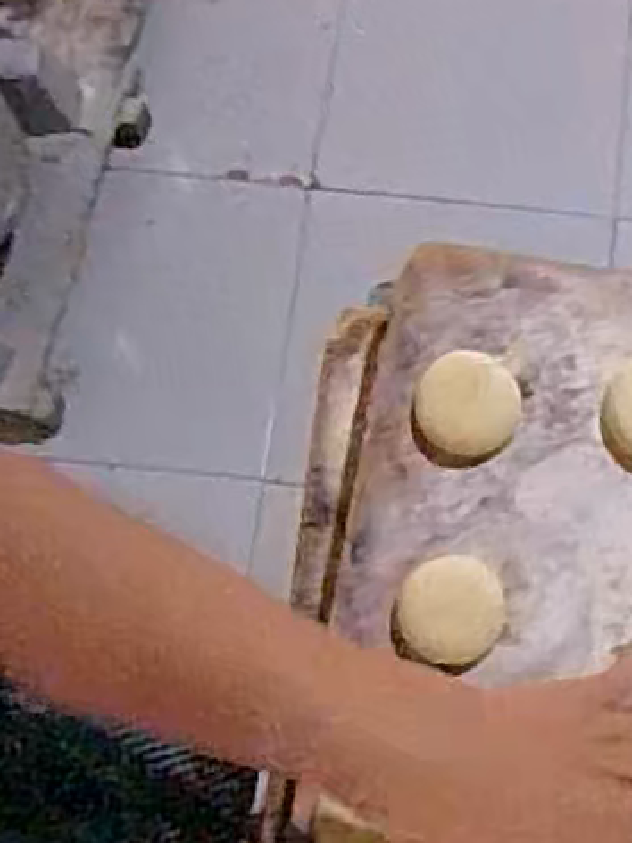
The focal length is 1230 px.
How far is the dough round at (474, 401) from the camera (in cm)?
52.1
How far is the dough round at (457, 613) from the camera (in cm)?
49.5
